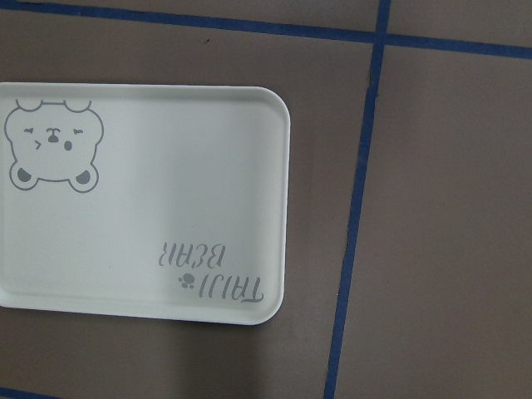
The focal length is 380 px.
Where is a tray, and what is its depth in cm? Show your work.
Location: (143, 208)
Opposite edges: (140, 315), (145, 84)
Size in the image = sqrt((145 - 140)**2 + (315 - 84)**2) = 231 px
Actual size ~ 22.5 cm
Depth = focal length * actual size / size in the image = 380 * 22.5 / 231 = 37.0 cm
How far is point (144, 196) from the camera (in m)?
0.376
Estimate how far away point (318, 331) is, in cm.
37.1
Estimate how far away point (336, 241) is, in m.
0.364
